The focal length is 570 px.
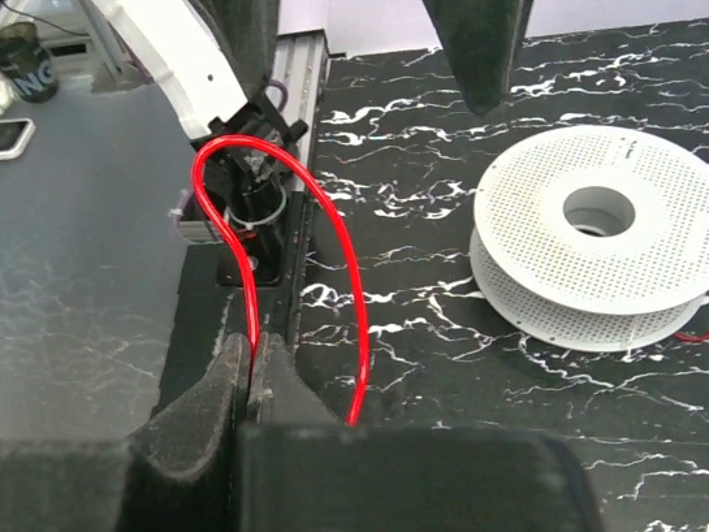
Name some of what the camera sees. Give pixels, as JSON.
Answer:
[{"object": "perforated white spool", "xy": [604, 233]}]

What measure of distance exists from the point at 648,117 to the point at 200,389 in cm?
66.5

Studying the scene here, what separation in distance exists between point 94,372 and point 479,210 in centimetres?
40.2

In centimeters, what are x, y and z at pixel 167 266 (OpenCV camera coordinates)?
(-20.7, 0.0, 60.4)

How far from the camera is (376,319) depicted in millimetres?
538

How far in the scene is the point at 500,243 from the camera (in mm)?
488

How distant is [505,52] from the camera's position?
0.670ft

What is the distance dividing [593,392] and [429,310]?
0.15 m

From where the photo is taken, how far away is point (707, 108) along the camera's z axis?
638mm

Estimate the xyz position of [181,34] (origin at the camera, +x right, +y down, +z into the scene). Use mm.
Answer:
(-144, -193, 457)

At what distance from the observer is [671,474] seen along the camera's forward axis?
0.44 metres

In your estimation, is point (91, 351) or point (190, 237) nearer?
point (91, 351)

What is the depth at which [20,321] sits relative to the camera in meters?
0.59

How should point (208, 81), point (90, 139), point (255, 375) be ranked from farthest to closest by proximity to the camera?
point (90, 139)
point (208, 81)
point (255, 375)

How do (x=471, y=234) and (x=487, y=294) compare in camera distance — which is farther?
(x=471, y=234)

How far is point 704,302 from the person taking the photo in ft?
1.69

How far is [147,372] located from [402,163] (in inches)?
14.02

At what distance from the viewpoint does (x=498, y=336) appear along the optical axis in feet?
1.69
